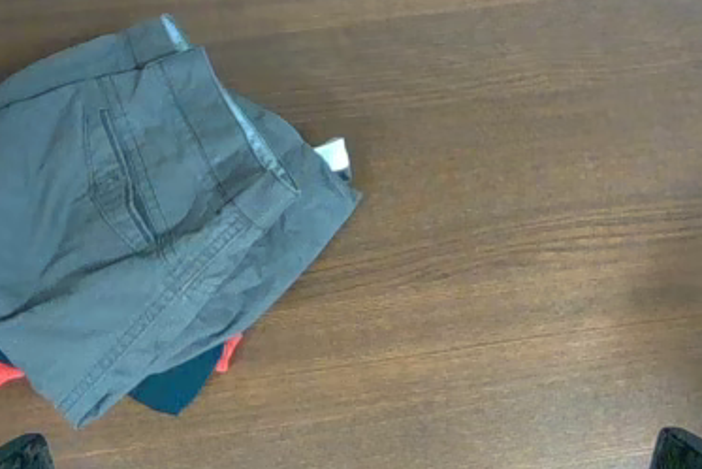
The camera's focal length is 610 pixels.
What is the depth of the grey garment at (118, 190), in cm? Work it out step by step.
Real size ≈ 26.4 cm
Edge pixels: (30, 67), (224, 338)
Apparent size = √((224 − 30)² + (338 − 67)²) = 333 px
Distance = focal length × real size ÷ apparent size = 610 × 26.4 ÷ 333 = 48.4 cm
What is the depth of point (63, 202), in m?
0.440
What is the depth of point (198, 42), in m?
0.605
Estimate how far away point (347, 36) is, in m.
0.609
